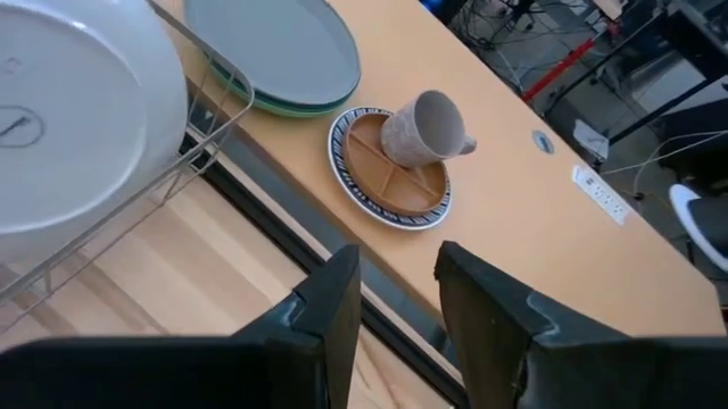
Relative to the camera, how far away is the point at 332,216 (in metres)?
0.496

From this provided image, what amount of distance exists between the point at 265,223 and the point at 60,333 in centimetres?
20.6

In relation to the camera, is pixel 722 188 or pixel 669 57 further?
pixel 722 188

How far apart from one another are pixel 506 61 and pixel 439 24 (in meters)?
1.676

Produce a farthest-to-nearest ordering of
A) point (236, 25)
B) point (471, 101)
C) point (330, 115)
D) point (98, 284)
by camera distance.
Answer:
1. point (471, 101)
2. point (330, 115)
3. point (236, 25)
4. point (98, 284)

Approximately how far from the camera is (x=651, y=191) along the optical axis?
2.747 metres

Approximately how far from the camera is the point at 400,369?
43.4cm

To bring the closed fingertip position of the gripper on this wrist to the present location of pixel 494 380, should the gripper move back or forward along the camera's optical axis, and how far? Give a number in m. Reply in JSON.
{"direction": "back", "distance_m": 0.038}

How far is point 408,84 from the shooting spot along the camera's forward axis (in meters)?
0.724

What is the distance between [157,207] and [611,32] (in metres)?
2.568

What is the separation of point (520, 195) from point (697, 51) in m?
2.107

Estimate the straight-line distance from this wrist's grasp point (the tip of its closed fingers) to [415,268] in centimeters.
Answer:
42.0

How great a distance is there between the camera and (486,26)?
2502 millimetres

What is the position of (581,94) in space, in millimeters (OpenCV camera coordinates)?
(1614, -831, 2706)

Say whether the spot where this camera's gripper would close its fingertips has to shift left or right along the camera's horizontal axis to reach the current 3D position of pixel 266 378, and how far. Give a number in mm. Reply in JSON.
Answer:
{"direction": "left", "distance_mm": 20}

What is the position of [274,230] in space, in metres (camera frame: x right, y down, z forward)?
(-0.105, 0.027, 0.432)

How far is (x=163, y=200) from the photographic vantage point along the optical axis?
0.387 metres

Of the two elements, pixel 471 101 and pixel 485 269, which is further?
pixel 471 101

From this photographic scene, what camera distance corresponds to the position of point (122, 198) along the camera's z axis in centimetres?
25.4

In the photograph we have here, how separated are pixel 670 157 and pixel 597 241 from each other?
10.128 ft

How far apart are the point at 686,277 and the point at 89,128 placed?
132.3cm

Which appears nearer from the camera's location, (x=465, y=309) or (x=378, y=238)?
(x=465, y=309)

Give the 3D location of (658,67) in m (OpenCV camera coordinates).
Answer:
(2.299, -1.090, 2.849)

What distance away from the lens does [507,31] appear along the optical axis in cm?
255.4

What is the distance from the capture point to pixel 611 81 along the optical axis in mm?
2920

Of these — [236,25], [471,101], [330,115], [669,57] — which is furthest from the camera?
[669,57]

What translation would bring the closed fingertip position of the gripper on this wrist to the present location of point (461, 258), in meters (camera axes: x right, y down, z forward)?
(0.014, -0.005, -0.016)
